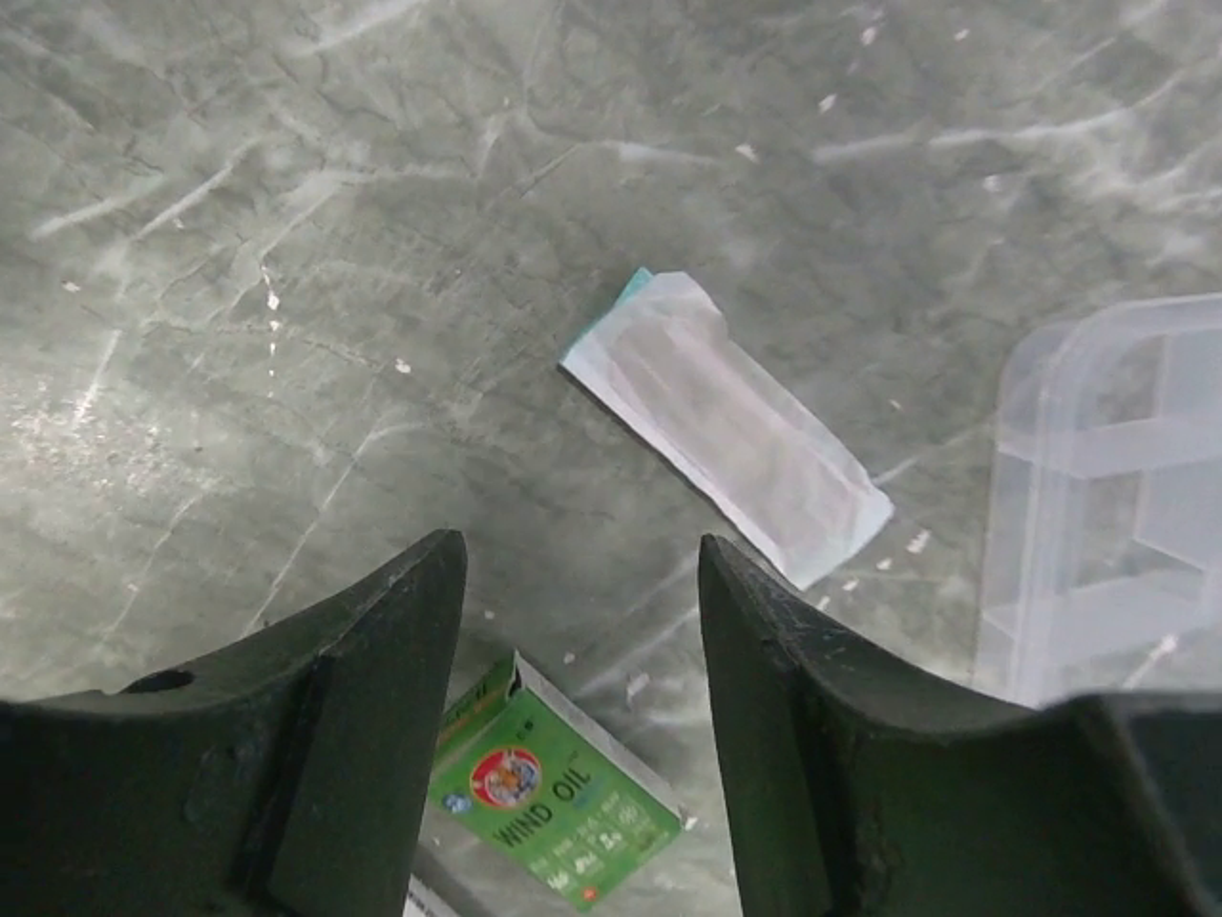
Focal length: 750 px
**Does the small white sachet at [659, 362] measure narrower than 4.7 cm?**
Yes

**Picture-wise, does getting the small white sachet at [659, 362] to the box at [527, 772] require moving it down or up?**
Down

